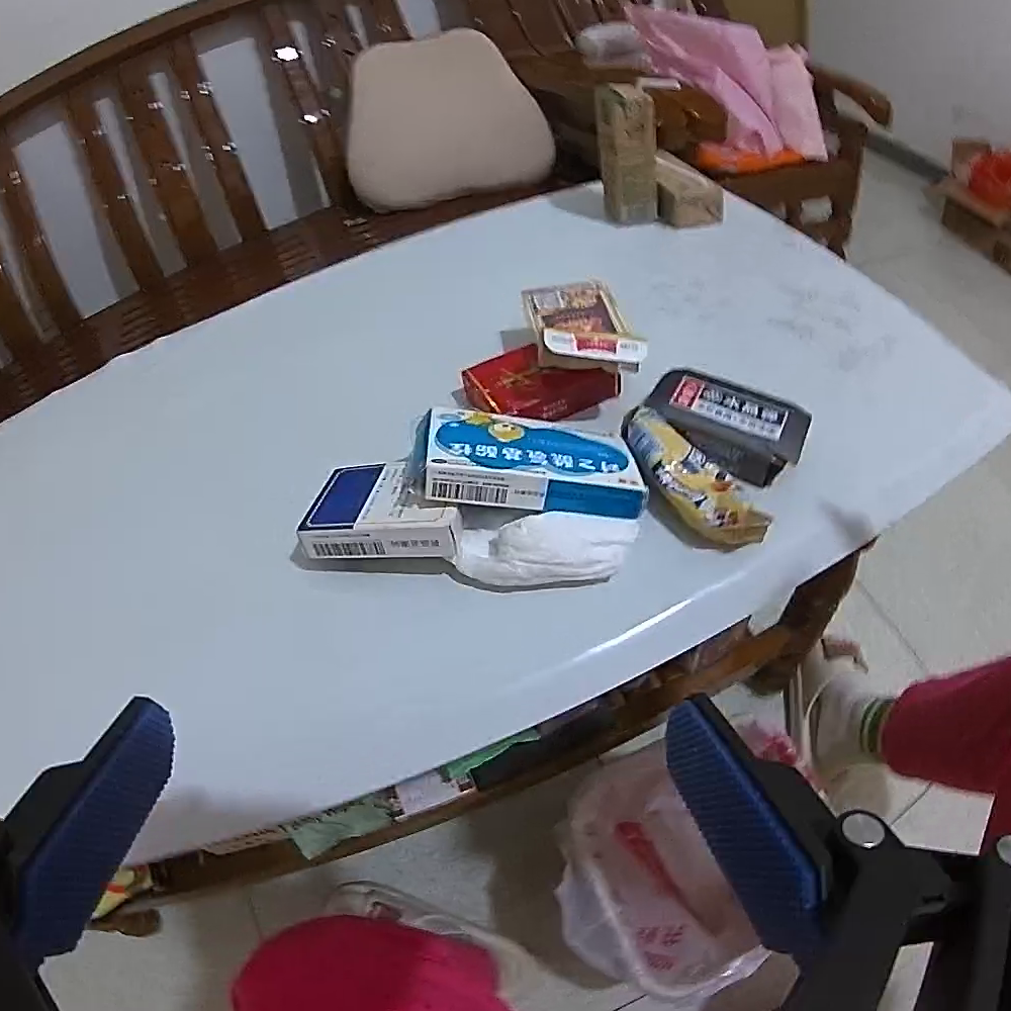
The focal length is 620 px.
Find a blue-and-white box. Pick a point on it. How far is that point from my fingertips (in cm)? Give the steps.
Where the fingertips would meet: pixel (417, 688), depth ≈ 13.1 cm
Blue-and-white box: pixel (493, 460), depth ≈ 29.9 cm
Forward = object depth - fingertip depth = 29.9 - 13.1 = 16.8 cm
Right of the fingertips ≈ 3.7 cm
Down from the fingertips ≈ -6.7 cm
Straight-line distance = √(forward² + right² + down²) = √(16.8² + 3.7² + (-6.7)²) = 18.5 cm
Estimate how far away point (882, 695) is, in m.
0.545
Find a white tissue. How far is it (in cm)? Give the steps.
Location: (544, 546)
Opposite edges: (456, 556), (633, 541)
Size in the image = √((633 - 456)² + (556 - 541)²) = 178 px
Actual size ≈ 8.9 cm
Distance from the camera = focal length · actual size / size in the image = 620 · 8.9 / 178 = 31.0 cm
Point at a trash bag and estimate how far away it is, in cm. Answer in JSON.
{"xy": [651, 911], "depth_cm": 50.4}
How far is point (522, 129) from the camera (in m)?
1.033
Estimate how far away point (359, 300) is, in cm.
51.9
